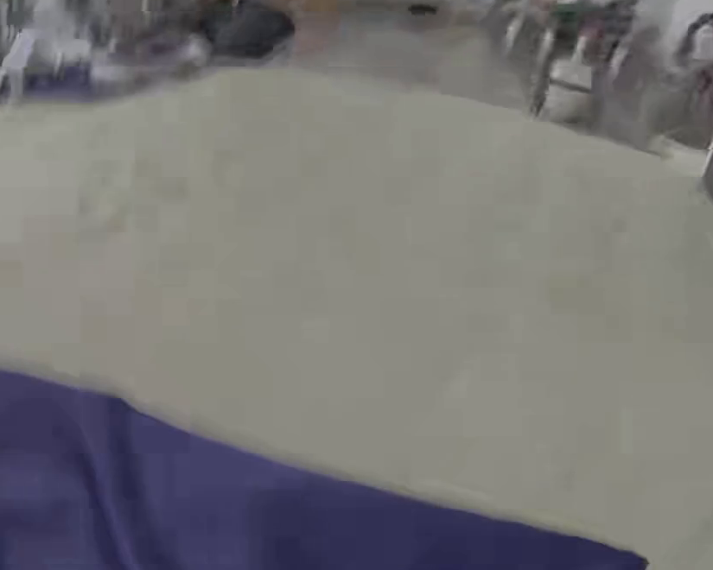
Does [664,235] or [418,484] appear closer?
[418,484]

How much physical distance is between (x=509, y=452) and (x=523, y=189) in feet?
1.539

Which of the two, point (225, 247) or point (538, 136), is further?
point (538, 136)

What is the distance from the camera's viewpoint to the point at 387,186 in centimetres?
64.5

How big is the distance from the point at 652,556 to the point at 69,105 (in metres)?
1.330

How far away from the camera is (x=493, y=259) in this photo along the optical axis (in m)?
0.518

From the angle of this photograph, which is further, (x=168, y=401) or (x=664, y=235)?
(x=664, y=235)

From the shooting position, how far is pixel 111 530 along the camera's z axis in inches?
9.57

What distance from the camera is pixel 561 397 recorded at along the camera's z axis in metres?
0.361

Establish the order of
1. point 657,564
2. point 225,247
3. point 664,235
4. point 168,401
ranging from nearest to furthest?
point 657,564
point 168,401
point 225,247
point 664,235

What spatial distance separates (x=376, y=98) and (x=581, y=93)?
2.273 m

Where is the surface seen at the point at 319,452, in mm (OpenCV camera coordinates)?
(-26, 110, 313)

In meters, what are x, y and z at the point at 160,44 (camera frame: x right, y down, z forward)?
(-0.509, -0.644, 1.152)

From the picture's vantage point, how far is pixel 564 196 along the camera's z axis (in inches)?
27.07

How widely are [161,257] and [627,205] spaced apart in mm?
664

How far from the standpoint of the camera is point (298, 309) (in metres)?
0.432

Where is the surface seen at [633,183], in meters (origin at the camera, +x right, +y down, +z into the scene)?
(0.487, -0.206, 0.793)

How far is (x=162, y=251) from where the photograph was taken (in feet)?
1.648

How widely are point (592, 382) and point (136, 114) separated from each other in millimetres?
935

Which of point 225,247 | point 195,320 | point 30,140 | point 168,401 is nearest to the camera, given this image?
point 168,401

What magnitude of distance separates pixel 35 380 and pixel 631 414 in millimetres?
478

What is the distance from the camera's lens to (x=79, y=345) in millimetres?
389

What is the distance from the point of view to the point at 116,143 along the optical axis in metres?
0.772
